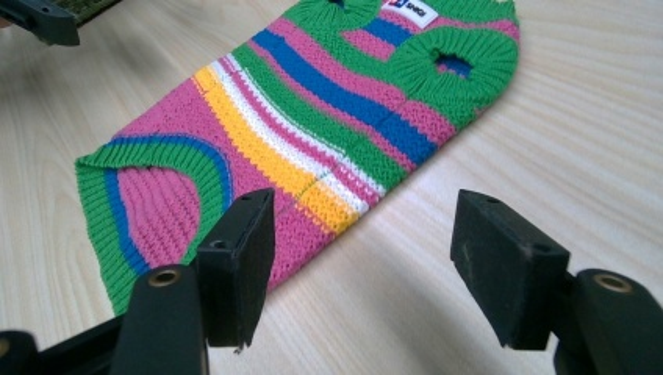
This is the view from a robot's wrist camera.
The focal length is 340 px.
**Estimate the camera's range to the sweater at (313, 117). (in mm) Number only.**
190

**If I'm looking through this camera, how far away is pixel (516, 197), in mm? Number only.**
148

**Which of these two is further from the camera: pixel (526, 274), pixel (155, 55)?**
pixel (155, 55)

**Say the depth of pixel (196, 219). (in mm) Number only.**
181

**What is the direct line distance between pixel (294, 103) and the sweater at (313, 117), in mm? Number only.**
19

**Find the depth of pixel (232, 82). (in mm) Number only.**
223

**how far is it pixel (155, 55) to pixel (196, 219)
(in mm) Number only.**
176

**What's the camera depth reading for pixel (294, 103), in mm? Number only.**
200

